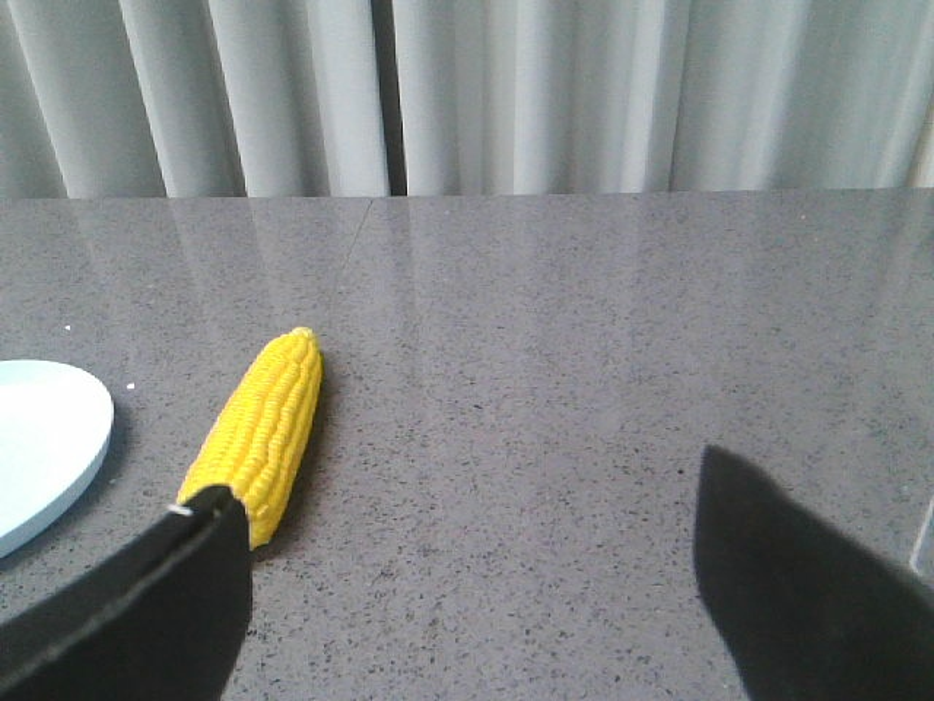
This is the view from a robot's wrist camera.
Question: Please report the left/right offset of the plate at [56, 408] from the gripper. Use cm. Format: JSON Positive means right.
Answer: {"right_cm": -25.6}

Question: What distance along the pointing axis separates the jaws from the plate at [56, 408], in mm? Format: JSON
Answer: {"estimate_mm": 303}

